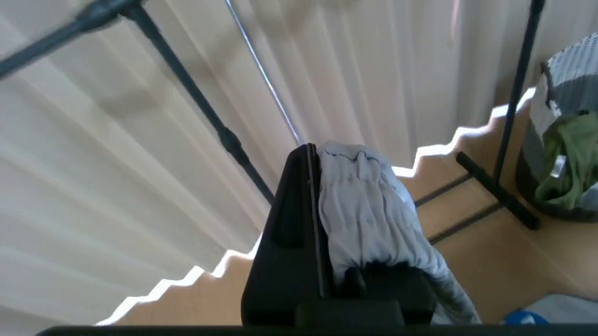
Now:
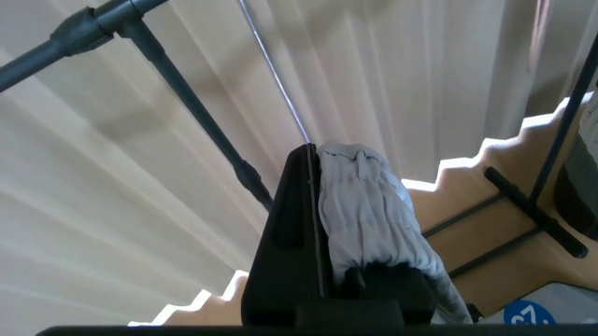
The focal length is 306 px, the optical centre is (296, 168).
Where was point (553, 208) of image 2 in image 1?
[514, 186]
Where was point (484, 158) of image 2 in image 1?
[458, 145]
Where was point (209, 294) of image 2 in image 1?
[202, 271]
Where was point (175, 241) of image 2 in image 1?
[169, 216]
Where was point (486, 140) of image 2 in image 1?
[459, 129]
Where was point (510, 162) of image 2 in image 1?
[480, 148]
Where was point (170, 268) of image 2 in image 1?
[164, 243]
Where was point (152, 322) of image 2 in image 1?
[148, 296]
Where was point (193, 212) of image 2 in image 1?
[186, 188]
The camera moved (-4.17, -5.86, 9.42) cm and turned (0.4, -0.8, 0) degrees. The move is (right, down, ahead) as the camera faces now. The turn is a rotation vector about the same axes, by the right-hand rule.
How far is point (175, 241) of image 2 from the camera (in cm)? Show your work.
Same point in image 1: (169, 216)
Lens distortion: small
With the camera's turn undone = (169, 216) rotated by (-0.4, 0.8, 0) degrees = (174, 218)
Shift in y = 218 − 241 = -23 px
Pixels from centre = 218 − 168 = 50 px
Depth = (focal length × move down − pixels from centre × move ahead) / shift = (306 × (-5.86) − 50 × 9.42) / (-23) = (-1793.16 − 471) / (-23) = -2264.16 / (-23) = 98.4 cm
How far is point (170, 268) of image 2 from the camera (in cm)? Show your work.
Same point in image 1: (164, 243)
Lens distortion: small
With the camera's turn undone = (164, 243) rotated by (-0.4, 0.8, 0) degrees = (169, 245)
Shift in y = 245 − 268 = -23 px
Pixels from centre = 245 − 168 = 77 px
Depth = (focal length × move down − pixels from centre × move ahead) / shift = (306 × (-5.86) − 77 × 9.42) / (-23) = (-1793.16 − 725.34) / (-23) = -2518.5 / (-23) = 109.5 cm
